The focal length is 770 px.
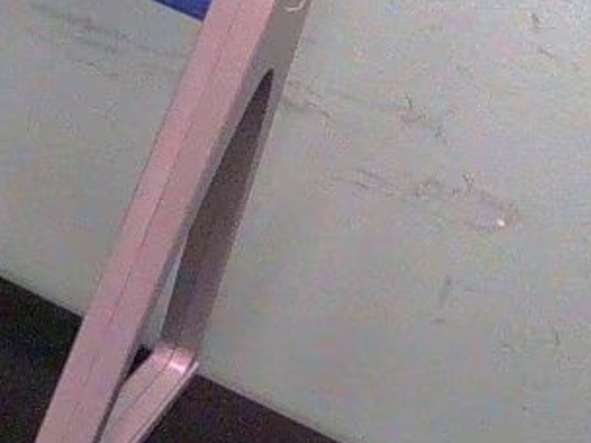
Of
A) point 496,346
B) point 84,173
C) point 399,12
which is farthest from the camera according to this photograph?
point 84,173

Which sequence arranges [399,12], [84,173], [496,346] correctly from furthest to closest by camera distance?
1. [84,173]
2. [496,346]
3. [399,12]

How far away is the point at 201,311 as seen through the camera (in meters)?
0.40

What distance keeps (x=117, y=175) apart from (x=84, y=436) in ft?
0.62

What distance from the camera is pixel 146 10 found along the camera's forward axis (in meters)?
0.40

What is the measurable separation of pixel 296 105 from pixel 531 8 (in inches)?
4.54

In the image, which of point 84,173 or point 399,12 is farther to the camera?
point 84,173

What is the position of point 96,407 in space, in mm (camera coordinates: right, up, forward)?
(-74, -69, 274)

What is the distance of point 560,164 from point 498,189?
30 mm

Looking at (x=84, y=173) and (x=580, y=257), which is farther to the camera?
(x=84, y=173)

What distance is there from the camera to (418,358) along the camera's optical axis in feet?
1.35

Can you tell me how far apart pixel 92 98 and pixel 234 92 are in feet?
0.61

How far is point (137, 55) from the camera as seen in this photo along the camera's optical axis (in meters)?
0.41

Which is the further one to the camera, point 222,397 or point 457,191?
point 222,397

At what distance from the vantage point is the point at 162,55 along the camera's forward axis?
40.7 centimetres

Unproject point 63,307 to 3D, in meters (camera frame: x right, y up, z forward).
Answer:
(-0.139, -0.052, 0.448)

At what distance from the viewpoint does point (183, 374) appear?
40.7cm

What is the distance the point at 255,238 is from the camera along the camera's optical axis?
0.41 m

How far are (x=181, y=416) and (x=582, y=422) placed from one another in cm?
20.9

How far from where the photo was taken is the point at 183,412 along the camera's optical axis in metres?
0.40

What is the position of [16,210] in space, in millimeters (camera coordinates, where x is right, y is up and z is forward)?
(-167, 6, 450)

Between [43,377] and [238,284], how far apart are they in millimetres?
115

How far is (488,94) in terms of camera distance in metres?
0.37
